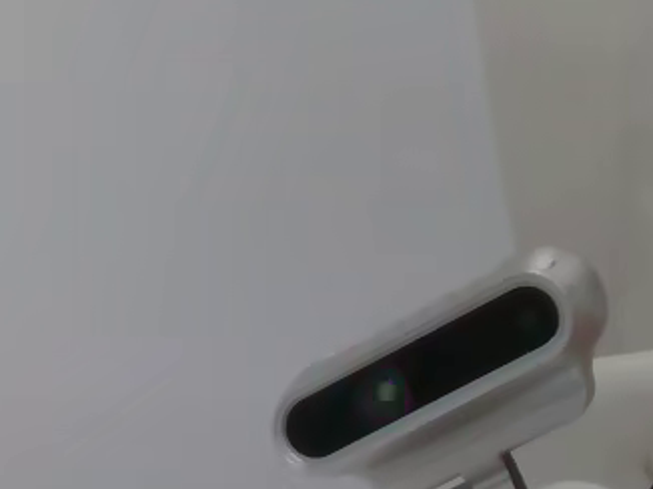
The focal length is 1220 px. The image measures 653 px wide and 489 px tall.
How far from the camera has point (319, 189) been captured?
80.6 centimetres

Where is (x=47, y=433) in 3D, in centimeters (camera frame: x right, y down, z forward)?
(-17.6, 11.9, 80.1)

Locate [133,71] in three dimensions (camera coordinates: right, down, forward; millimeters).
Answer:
(-128, -116, 820)

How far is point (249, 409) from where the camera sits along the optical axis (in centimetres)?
79.4

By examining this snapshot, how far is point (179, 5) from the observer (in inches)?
32.39

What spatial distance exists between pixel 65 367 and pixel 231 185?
0.16 m

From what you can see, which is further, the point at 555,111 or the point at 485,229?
the point at 555,111

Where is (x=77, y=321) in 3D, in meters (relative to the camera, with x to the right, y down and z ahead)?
(-0.159, 0.049, 0.807)

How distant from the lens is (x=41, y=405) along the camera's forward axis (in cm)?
80.3

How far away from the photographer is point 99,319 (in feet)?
2.64

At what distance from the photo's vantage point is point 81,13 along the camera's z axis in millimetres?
826

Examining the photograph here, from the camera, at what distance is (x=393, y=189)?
0.80 meters

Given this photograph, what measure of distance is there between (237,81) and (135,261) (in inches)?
5.36

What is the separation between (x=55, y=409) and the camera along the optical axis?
0.80 metres

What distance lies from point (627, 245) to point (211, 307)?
1.03 m

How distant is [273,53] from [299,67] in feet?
0.07

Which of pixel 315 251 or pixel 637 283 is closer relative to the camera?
pixel 315 251

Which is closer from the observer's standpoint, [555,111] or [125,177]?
[125,177]

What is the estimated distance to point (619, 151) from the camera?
1.74 m

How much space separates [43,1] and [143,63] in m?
0.08

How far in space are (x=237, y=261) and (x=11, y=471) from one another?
19.1cm
